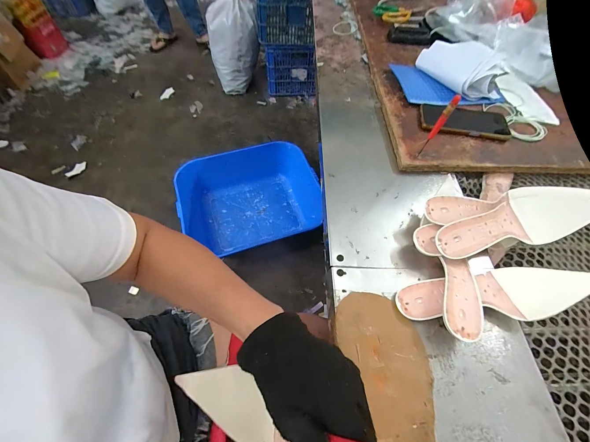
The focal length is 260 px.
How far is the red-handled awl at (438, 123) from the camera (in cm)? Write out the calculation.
Opposite edges: (459, 94), (417, 156)
Actual span across the line of sight ≈ 11.9 cm
Span in pixels = √((459 - 417)² + (156 - 94)²) = 75 px
Depth = focal length × actual span / span in pixels = 260 × 11.9 / 75 = 41.3 cm
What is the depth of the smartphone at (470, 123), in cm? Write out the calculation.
Opposite edges: (419, 115), (509, 128)
Actual span across the line of sight ≈ 17.8 cm
Span in pixels = √((509 - 419)² + (128 - 115)²) = 91 px
Depth = focal length × actual span / span in pixels = 260 × 17.8 / 91 = 50.9 cm
